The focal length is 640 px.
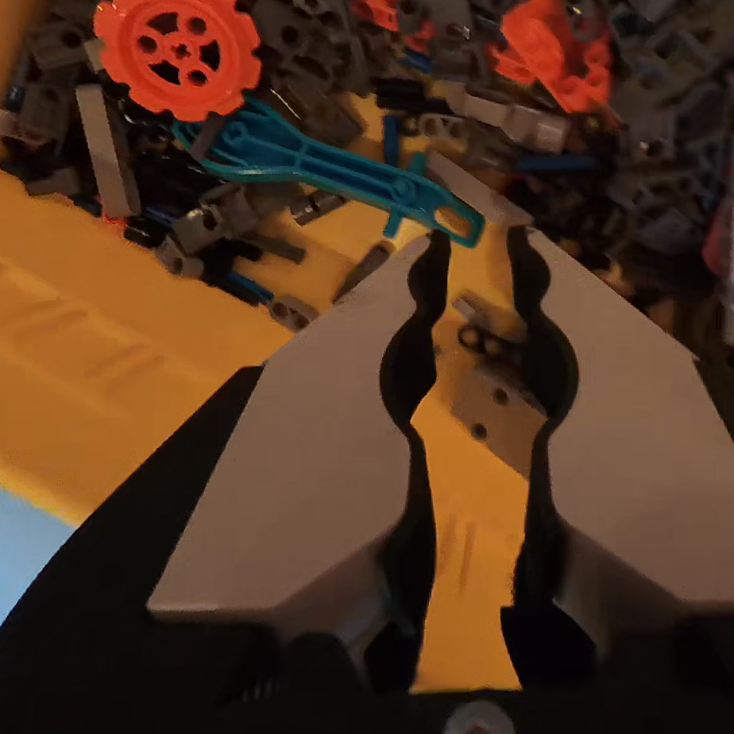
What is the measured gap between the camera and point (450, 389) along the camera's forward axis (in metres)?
0.215

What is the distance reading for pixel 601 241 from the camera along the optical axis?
18.5cm

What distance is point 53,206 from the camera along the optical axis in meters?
0.219

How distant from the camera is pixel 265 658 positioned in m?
0.069

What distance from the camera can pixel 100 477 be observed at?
144 mm

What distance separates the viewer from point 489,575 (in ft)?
0.523

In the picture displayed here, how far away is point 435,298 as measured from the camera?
126 mm

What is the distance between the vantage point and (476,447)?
0.671 feet
